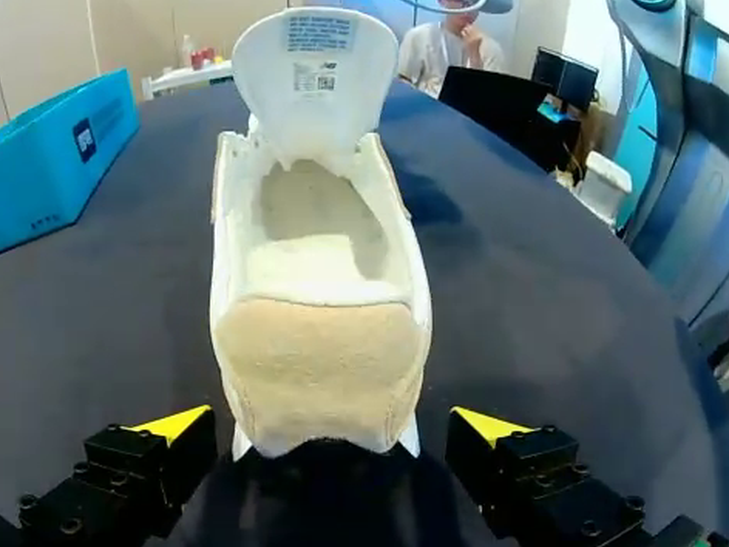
Operator: How much distance lies between the surface at <379, 98> and the surface at <578, 458>, point to point?
Options: 363 mm | 239 mm
Robot: 239 mm
Operator: How far from the surface at <478, 527> is the surface at <196, 265>?
Options: 429 mm | 261 mm
Robot: 261 mm
Operator: The surface at <578, 458>: less than 61 mm from camera?
Options: Yes | No
Robot: No
Operator: How far is the surface at <132, 47> from where the picture was taken?
Options: 1453 mm | 2560 mm
Robot: 1453 mm
Operator: What's the as-the-crow-flies distance from the surface at <111, 280> to the surface at <130, 433>?
Options: 112 mm | 218 mm | 424 mm | 825 mm
Robot: 218 mm
Operator: How far does the camera sit from the surface at <196, 265>?
Options: 345 mm | 234 mm
Robot: 234 mm
Operator: The surface at <111, 280> is it farther from camera than the surface at <478, 527>?
Options: No | Yes
Robot: Yes
